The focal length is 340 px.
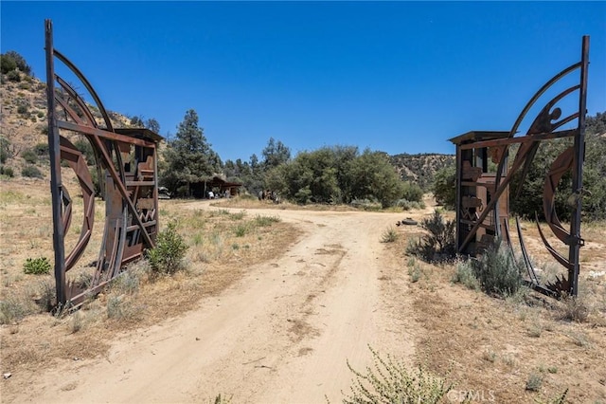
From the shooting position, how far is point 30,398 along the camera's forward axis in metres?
2.73

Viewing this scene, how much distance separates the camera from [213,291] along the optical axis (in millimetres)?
5602

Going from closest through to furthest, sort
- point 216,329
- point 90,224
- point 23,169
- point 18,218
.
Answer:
point 216,329 → point 90,224 → point 18,218 → point 23,169

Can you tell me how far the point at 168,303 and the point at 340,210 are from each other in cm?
1908

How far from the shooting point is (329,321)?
4.41m

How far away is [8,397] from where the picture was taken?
2.73 m

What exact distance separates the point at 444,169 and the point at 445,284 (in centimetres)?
2291

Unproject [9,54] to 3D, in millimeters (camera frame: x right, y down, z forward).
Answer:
(-45346, -22783, 53312)

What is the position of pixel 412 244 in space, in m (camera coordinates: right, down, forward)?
(2.74, 1.06, 8.63)

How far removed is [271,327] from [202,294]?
174 cm

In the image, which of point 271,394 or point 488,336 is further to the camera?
point 488,336

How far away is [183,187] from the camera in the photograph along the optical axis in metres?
41.7

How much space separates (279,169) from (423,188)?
35352 millimetres

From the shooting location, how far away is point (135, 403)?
107 inches

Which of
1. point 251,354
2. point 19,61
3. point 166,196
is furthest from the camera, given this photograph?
point 19,61

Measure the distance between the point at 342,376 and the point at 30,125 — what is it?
5338 cm

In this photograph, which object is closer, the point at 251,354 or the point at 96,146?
the point at 251,354

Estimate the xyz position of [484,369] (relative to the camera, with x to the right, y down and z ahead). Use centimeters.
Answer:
(166, 153, 315)

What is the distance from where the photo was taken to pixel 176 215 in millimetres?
17312

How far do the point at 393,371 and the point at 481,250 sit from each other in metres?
4.59

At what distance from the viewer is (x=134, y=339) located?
3818mm

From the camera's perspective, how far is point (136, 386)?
293 centimetres
